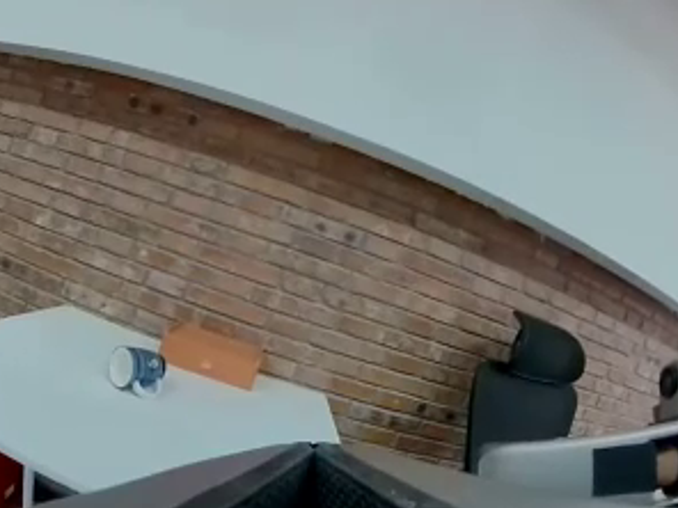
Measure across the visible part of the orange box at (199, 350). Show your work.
True size ≈ 23.3 cm
Edges: (162, 339), (256, 368)
Apparent size = √((256 − 162)² + (368 − 339)²) = 98 px
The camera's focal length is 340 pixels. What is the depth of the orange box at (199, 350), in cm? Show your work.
Distance from the camera = focal length × true size ÷ apparent size = 340 × 23.3 ÷ 98 = 80.8 cm
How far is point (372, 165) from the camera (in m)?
0.930
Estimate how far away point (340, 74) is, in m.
0.772
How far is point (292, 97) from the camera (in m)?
0.769
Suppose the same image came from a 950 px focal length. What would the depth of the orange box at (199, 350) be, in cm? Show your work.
Distance from the camera = focal length × true size ÷ apparent size = 950 × 23.3 ÷ 98 = 225.9 cm
